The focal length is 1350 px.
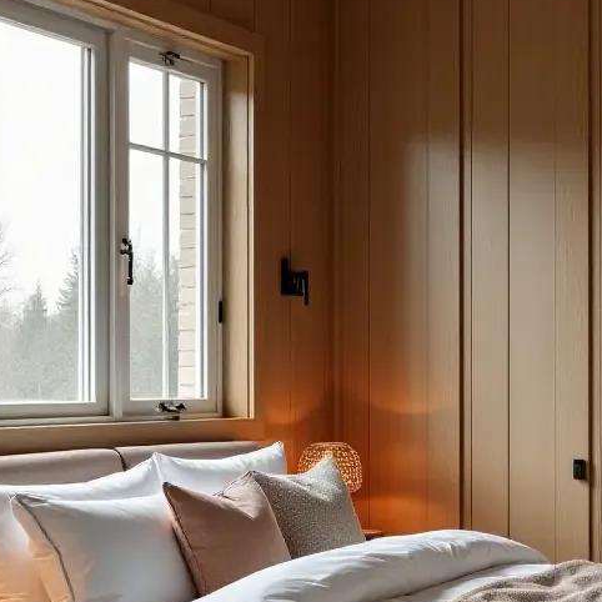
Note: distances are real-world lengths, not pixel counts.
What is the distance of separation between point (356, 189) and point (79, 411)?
5.58 ft

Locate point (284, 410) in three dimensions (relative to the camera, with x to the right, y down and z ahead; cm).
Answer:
(-6, 42, 519)

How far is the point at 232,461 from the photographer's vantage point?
4319 mm

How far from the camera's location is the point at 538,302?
16.5 feet

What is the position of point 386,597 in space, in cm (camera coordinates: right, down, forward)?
(21, 75, 335)

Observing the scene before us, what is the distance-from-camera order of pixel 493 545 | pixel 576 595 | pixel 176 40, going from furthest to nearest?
pixel 176 40 > pixel 493 545 > pixel 576 595

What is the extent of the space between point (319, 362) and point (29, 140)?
1673mm

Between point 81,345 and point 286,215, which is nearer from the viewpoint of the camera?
point 81,345

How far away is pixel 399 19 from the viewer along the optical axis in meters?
5.45

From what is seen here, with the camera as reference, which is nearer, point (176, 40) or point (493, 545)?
point (493, 545)

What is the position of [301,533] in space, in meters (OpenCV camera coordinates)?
(0.00, 0.67, 3.83)

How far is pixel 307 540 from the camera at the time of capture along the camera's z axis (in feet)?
12.5

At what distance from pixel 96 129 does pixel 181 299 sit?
2.34 feet

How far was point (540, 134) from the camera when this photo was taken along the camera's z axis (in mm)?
5074

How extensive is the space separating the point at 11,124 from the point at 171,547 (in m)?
1.43

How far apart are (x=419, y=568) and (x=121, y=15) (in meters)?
2.12

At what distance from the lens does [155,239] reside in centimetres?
475

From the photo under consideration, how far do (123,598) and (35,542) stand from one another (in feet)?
0.86

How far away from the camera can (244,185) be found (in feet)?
16.6

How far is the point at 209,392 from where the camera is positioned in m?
4.95

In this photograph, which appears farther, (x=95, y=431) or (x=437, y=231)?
(x=437, y=231)

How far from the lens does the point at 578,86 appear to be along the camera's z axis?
4.99 meters

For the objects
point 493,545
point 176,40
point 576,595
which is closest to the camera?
point 576,595
